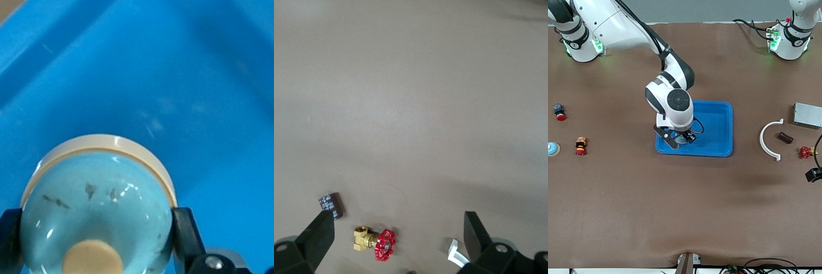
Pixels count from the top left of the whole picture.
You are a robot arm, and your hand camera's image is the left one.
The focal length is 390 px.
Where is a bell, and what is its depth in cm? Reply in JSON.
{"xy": [92, 227], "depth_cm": 12.8}
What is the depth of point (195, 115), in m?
0.193
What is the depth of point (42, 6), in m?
0.151
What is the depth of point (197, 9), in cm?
18.3
